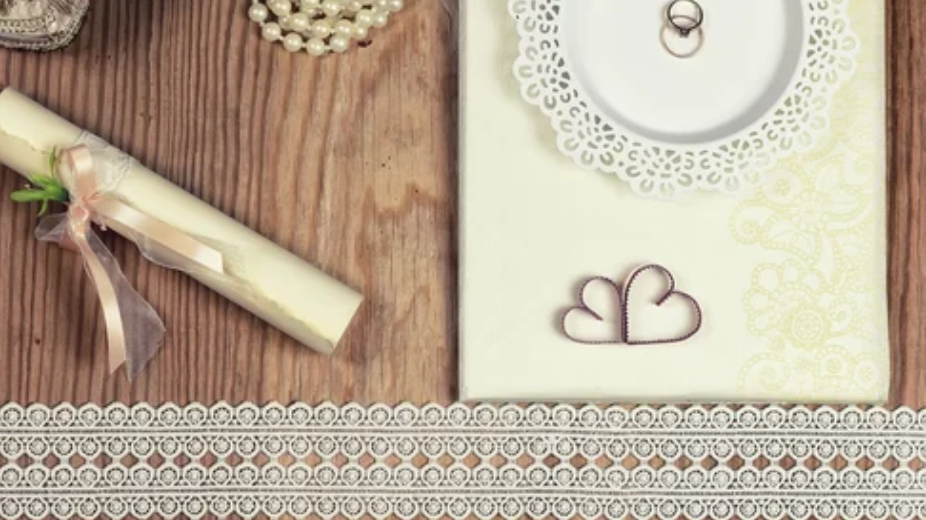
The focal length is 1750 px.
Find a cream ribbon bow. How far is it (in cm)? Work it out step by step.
Pixel: (105, 269)
Opposite edges: (71, 147), (159, 347)
Size in pixels = √((159 - 71)² + (347 - 147)²) = 219 px
Physical size ≈ 9.8 cm
Depth = focal length × physical size / size in pixels = 1750 × 9.8 / 219 = 78.3 cm
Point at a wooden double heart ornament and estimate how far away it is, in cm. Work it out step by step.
Pixel: (633, 311)
Opposite edges: (563, 317), (698, 305)
Size in pixels = √((698 - 563)² + (317 - 305)²) = 136 px
Physical size ≈ 6.3 cm
Depth = focal length × physical size / size in pixels = 1750 × 6.3 / 136 = 81.1 cm
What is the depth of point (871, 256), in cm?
81.3
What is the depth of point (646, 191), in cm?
80.2
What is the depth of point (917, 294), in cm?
82.3
